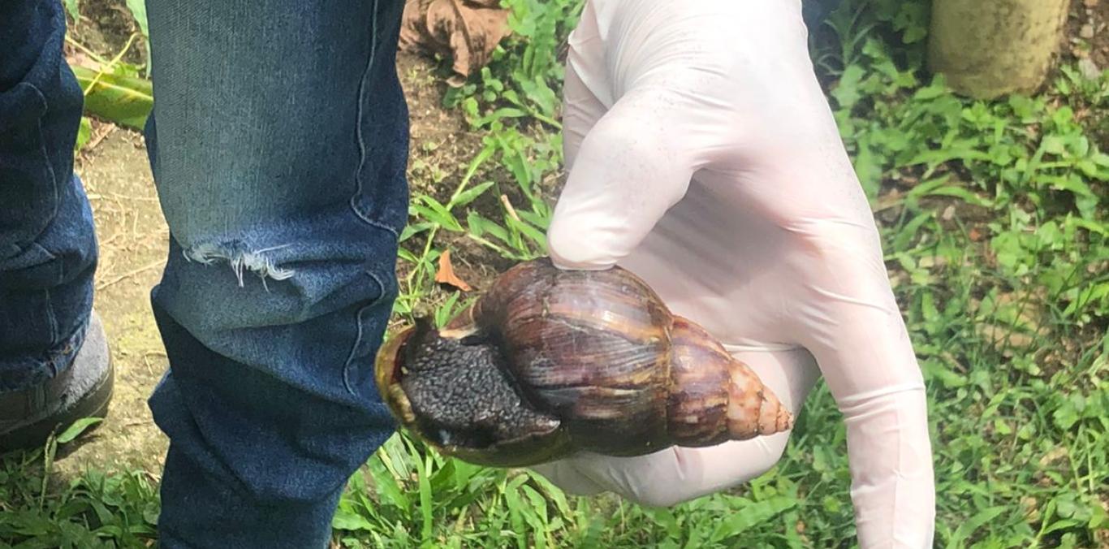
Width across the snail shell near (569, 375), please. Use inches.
About 2.2 inches.
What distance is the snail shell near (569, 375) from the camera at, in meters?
About 0.476 meters.
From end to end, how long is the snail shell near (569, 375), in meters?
About 0.123 meters.
